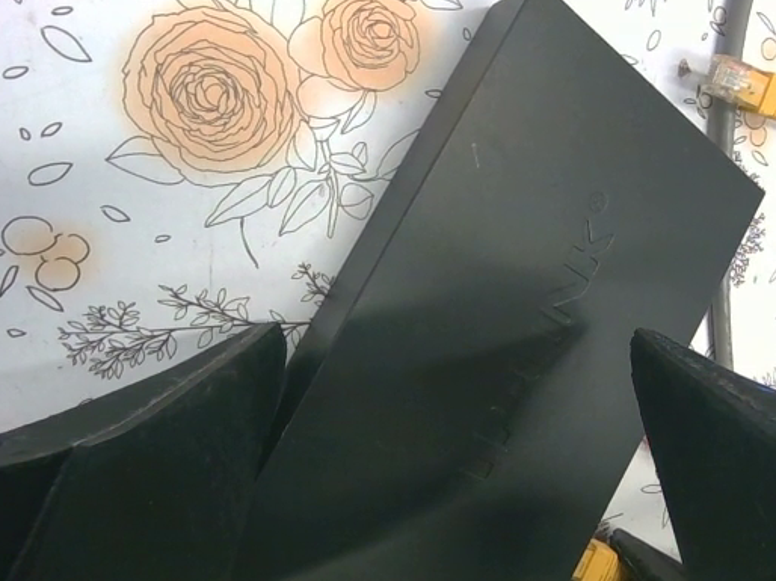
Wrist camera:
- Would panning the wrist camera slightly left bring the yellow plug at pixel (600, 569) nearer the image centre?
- No.
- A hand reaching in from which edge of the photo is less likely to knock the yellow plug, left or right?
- Left.
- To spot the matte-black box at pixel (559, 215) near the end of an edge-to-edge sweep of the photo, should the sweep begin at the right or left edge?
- Left.
